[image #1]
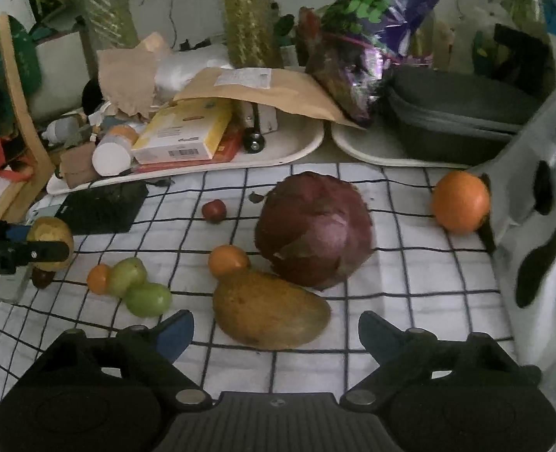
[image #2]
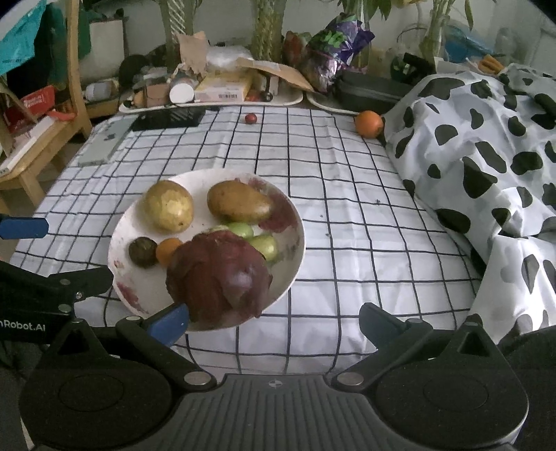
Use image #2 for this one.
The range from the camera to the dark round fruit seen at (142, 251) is 237mm.
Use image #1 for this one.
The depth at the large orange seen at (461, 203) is 190mm.
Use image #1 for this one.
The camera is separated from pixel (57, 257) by 207mm.
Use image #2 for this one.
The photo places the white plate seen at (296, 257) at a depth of 242mm.
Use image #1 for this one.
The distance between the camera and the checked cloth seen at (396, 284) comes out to 193mm.
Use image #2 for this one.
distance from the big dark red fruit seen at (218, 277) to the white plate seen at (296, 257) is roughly 98mm
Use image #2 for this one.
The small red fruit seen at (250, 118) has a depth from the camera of 431mm.
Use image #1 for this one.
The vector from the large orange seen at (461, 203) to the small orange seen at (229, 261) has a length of 181mm.
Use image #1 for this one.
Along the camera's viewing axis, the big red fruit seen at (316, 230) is 159mm out.
